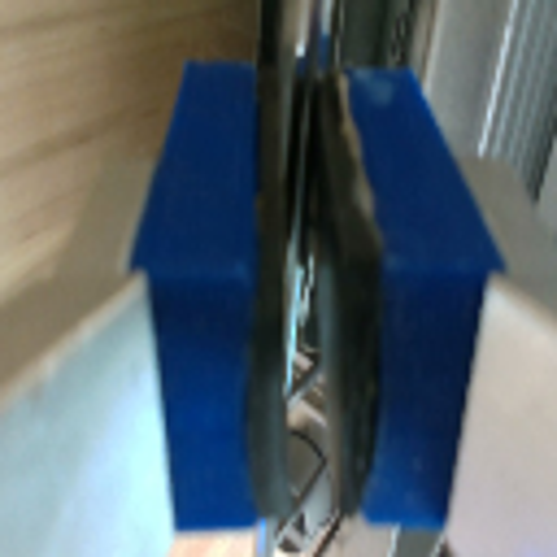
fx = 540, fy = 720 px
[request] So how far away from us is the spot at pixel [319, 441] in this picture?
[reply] ~25.5 centimetres
